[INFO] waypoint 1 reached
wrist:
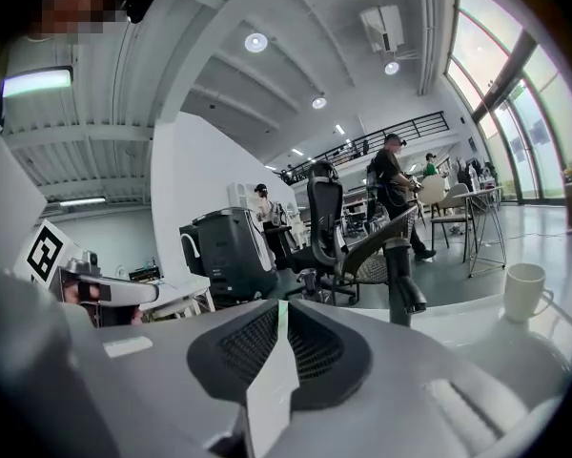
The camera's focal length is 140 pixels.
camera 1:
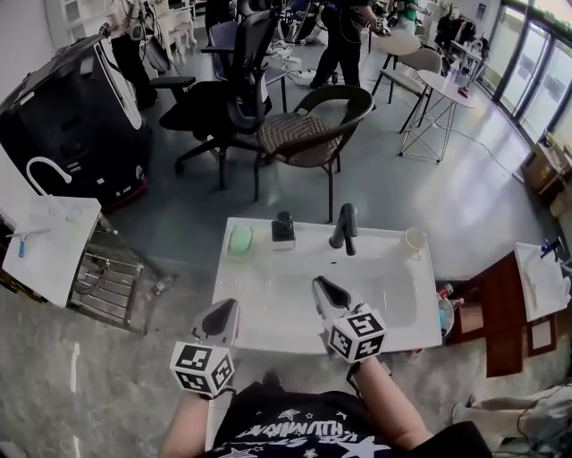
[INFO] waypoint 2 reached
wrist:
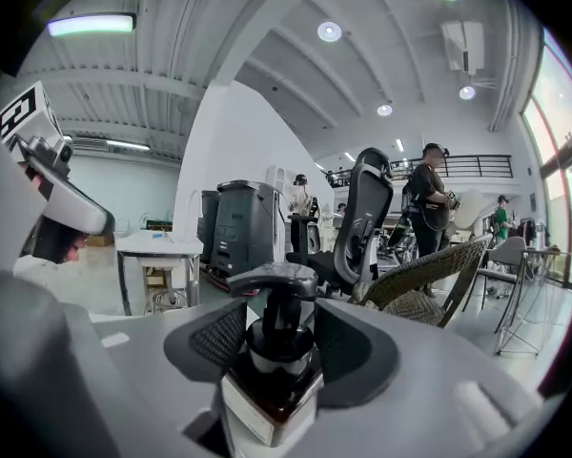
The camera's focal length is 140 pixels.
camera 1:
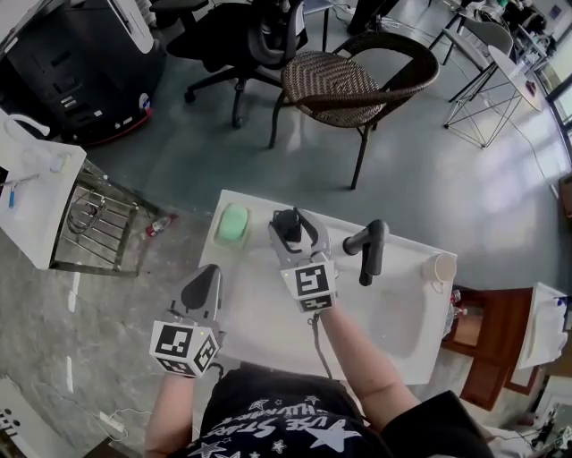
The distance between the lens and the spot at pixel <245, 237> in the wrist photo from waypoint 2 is 1.2m.
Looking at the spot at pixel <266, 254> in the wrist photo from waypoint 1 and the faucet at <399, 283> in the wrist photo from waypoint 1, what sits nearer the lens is the faucet at <399, 283> in the wrist photo from waypoint 1.
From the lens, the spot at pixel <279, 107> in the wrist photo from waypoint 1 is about 5.0m away.
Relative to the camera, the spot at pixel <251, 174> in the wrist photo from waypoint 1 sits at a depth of 3.4m.
